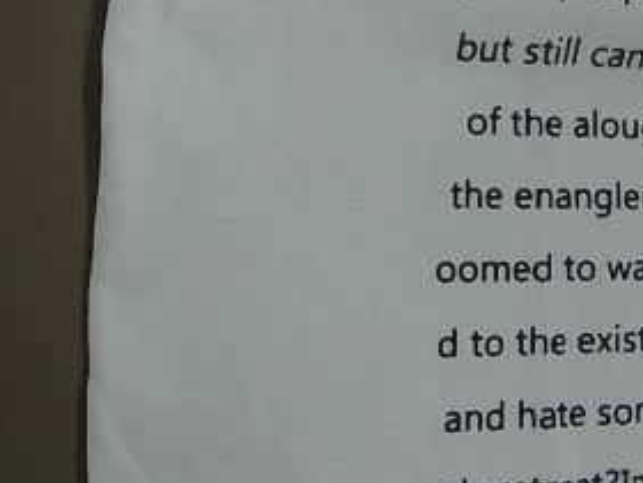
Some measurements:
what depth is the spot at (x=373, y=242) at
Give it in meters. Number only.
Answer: 0.322
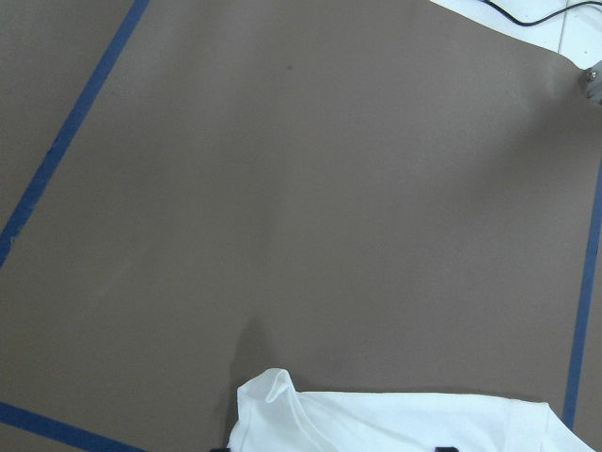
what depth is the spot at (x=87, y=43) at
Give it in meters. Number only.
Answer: 0.308
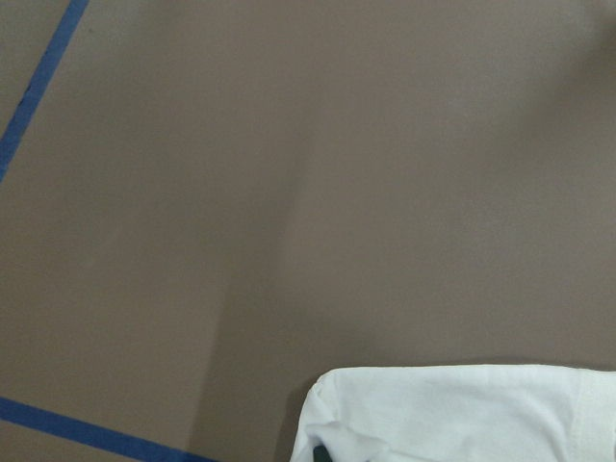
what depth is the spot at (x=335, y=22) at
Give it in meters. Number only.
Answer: 0.287
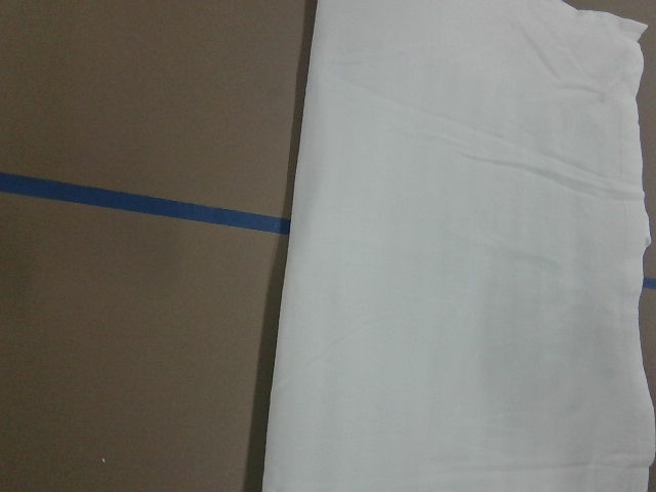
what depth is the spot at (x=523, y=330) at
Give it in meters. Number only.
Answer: 0.370
